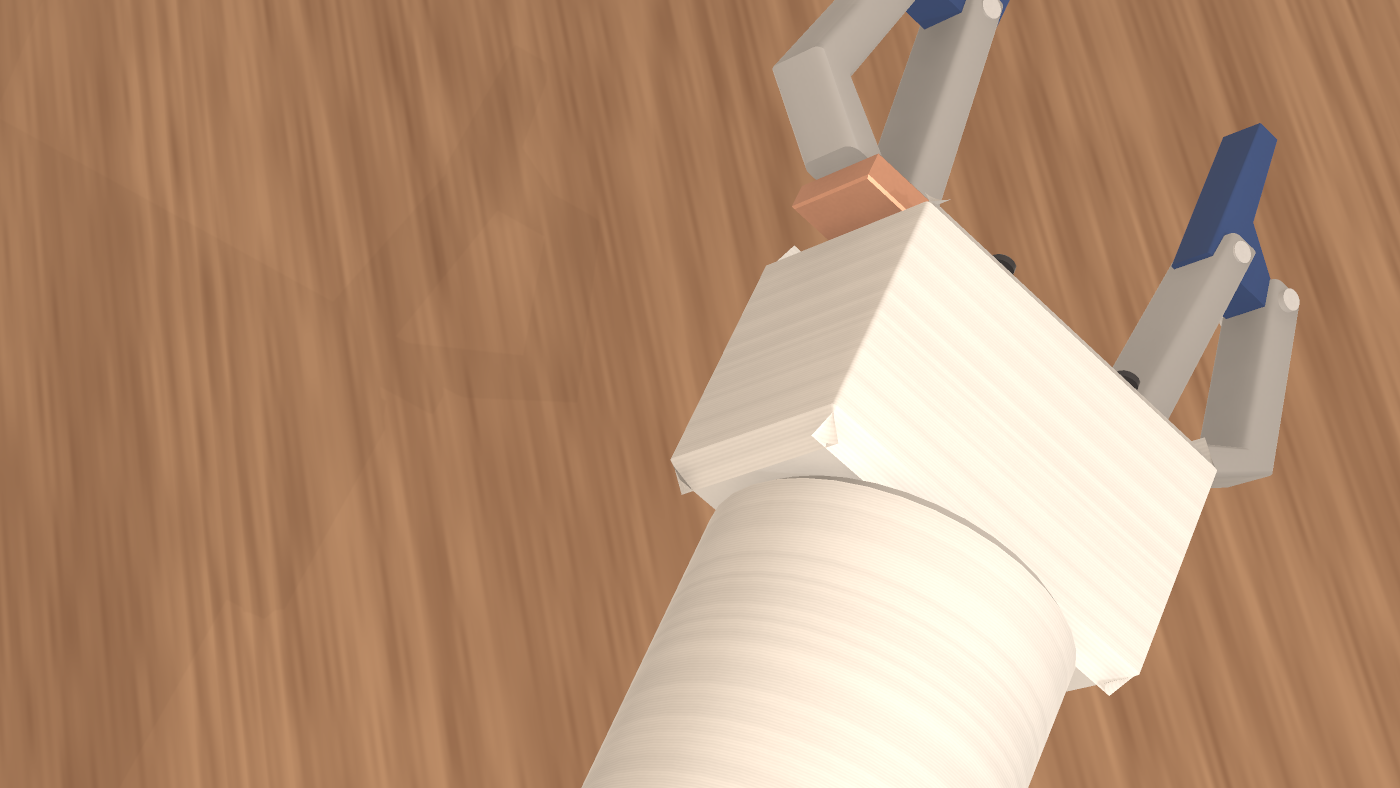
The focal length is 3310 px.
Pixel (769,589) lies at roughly 544 mm from the camera.
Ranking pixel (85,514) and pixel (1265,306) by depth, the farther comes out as pixel (85,514).
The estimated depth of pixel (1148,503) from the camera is 591 mm.
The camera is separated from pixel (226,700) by 809 mm.
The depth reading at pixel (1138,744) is 802 mm.
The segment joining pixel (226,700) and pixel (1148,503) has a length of 298 mm.
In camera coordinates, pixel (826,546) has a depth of 546 mm.
